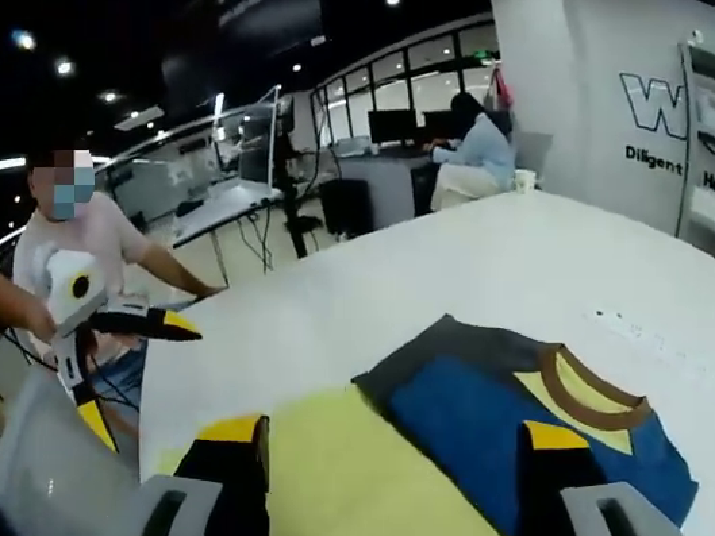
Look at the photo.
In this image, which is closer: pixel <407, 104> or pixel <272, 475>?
pixel <272, 475>

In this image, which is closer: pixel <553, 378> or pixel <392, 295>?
pixel <553, 378>

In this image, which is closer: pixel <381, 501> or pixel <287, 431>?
pixel <381, 501>

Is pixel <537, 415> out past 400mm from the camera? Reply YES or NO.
NO

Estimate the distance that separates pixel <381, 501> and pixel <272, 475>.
Straight line: 97mm.

